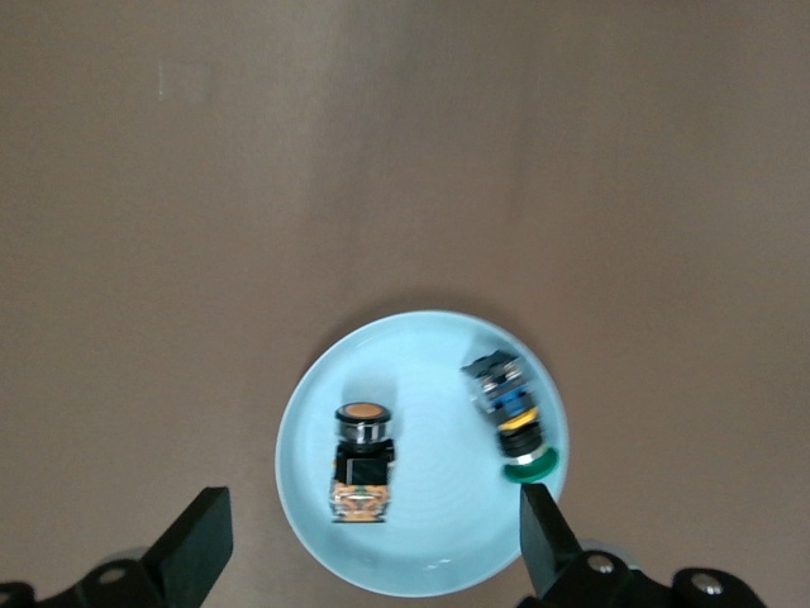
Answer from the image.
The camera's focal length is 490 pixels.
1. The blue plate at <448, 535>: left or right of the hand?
right
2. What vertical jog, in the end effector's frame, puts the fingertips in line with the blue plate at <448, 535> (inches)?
down 4.2
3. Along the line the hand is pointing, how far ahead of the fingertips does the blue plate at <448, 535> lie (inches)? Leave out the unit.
6.3
